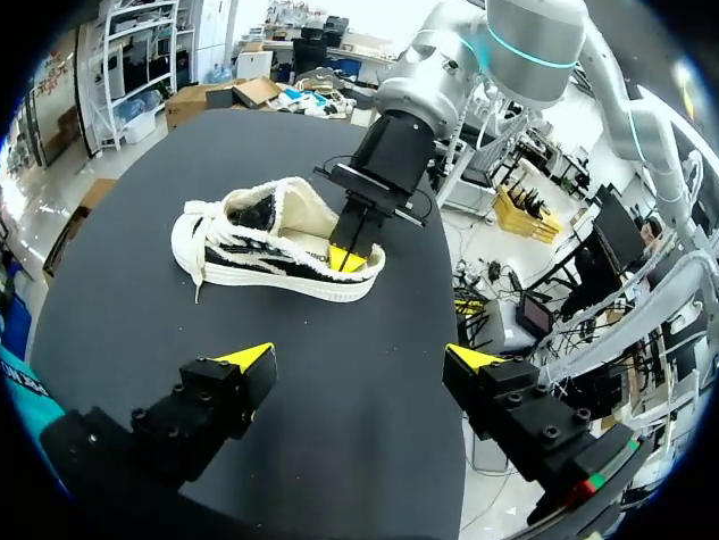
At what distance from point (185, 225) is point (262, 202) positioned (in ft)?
0.344

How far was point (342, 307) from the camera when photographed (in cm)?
27.6

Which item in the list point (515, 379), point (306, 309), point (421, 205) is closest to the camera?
point (515, 379)

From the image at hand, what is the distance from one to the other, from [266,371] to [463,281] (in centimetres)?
147.1

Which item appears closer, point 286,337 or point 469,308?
point 286,337

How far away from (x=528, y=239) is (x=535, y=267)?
1.278 ft

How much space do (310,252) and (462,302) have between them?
1170 mm

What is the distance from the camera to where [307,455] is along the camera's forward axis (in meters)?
0.177

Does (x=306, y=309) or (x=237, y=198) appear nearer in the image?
(x=237, y=198)

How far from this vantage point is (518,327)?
35.14 inches

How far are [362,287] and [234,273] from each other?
14.9 centimetres

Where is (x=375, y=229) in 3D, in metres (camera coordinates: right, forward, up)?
(0.018, 0.265, 0.046)

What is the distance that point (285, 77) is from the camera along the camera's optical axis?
2.936m

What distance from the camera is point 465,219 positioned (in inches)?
70.44

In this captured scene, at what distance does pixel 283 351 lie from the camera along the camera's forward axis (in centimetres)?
23.0

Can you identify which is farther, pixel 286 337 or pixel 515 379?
pixel 286 337

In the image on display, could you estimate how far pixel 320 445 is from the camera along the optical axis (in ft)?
0.611

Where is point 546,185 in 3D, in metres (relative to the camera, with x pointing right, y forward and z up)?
(3.741, 3.486, 1.648)

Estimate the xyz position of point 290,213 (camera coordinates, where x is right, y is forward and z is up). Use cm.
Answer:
(-8.0, 26.3, 6.5)

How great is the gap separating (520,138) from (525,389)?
91.83 inches

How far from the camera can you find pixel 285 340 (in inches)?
9.35

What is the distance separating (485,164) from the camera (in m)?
1.595

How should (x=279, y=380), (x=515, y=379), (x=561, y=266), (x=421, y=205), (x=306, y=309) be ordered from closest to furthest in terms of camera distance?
(x=515, y=379) → (x=279, y=380) → (x=306, y=309) → (x=421, y=205) → (x=561, y=266)
